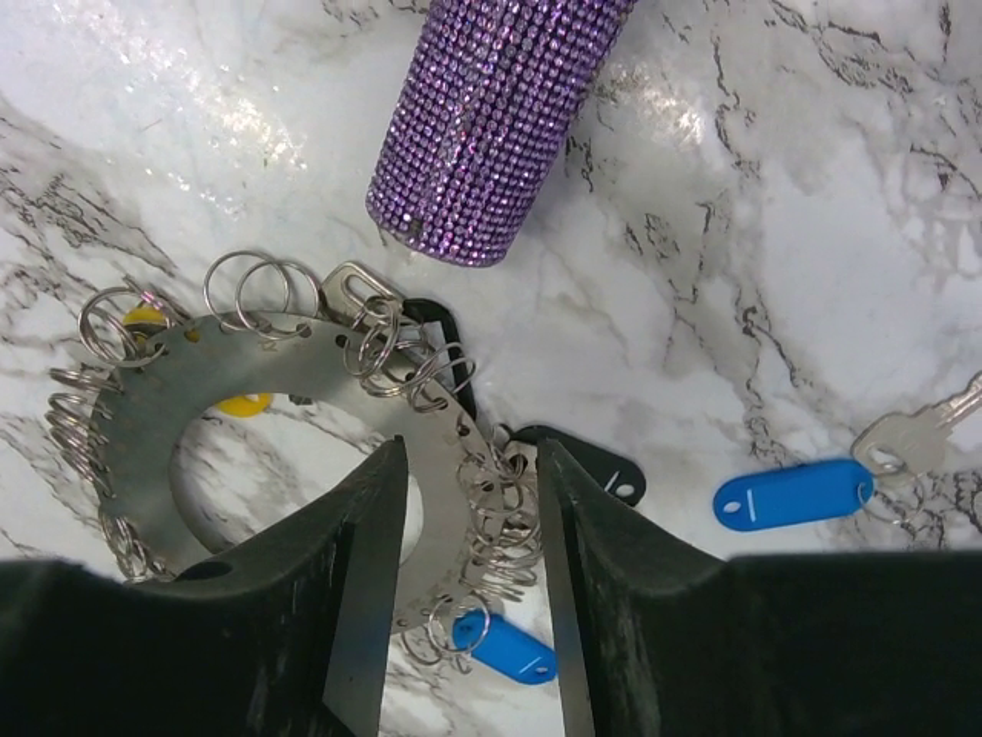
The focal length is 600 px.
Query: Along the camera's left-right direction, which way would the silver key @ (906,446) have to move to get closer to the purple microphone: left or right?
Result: left
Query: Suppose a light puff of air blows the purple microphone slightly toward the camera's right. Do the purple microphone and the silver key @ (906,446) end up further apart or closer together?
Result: closer together
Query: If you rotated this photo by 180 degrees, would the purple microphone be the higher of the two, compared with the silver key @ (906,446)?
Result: no
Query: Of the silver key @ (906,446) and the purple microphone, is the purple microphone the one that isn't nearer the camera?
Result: no
